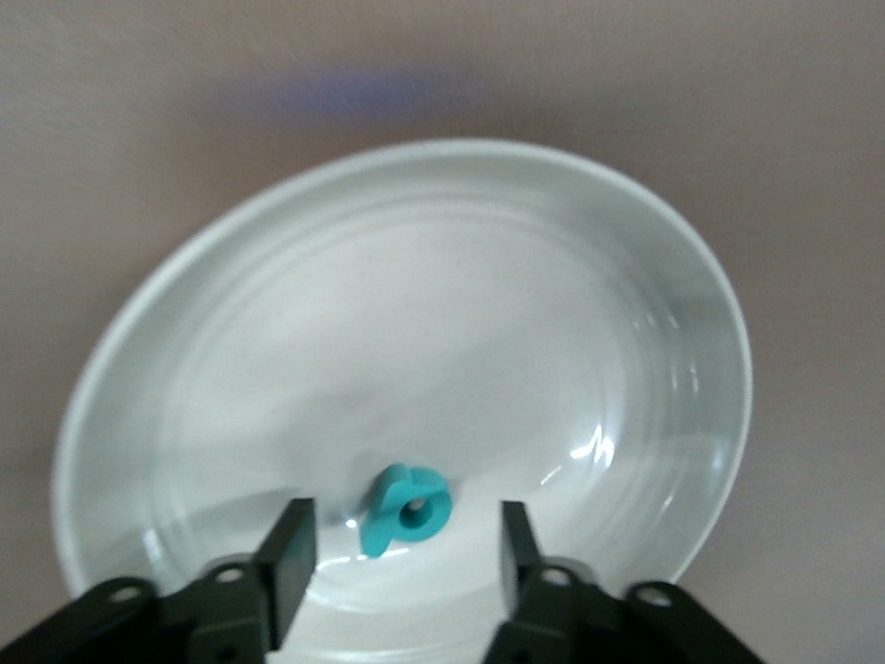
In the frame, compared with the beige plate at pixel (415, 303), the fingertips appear lower.
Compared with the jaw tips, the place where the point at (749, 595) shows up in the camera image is lower.
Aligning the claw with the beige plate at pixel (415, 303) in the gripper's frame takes 0 cm to the right and 7 cm up.
